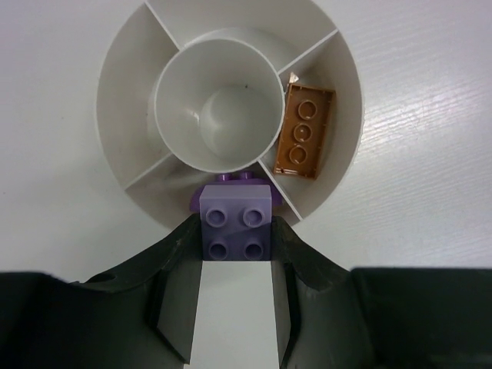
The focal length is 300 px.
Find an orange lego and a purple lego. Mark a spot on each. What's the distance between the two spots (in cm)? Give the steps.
Orange lego: at (308, 109), depth ≈ 20.6 cm
Purple lego: at (234, 211), depth ≈ 13.4 cm
Difference across the image ≈ 8.0 cm
Depth difference = 20.6 - 13.4 = 7.2 cm
Total distance = √(difference across the image² + depth difference²) = √(8.0² + 7.2²) = 10.8 cm
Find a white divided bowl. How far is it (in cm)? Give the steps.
Position in the image: (195, 73)
Opposite edges: (97, 114), (362, 114)
Size in pixels = 362 - 97 = 265 px
Real size ≈ 14.8 cm
Distance = focal length × real size / size in pixels = 300 × 14.8 / 265 = 16.8 cm
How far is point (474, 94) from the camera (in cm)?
23.7
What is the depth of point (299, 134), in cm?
21.1
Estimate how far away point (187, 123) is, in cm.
19.0
